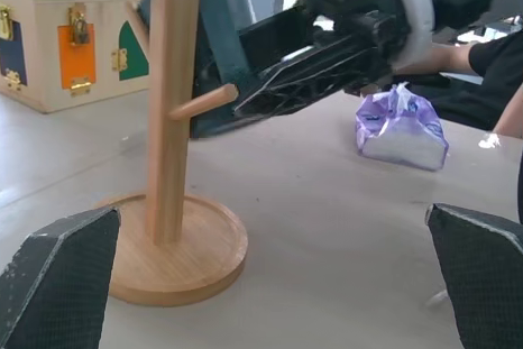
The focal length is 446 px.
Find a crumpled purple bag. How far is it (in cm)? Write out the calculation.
Location: (400, 128)
Opposite edges: (356, 114), (442, 132)
Apparent size = √((442 - 356)² + (132 - 114)²) = 88 px
Actual size ≈ 10.2 cm
Depth = focal length · actual size / apparent size = 446 · 10.2 / 88 = 51.7 cm
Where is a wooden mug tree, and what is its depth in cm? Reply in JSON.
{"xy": [173, 113], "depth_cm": 24.6}
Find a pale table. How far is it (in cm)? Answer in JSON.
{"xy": [326, 294], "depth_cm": 29.1}
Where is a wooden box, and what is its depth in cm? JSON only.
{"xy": [56, 40], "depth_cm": 47.7}
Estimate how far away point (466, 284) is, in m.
0.082
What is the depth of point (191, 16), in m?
0.224
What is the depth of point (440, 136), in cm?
47.7
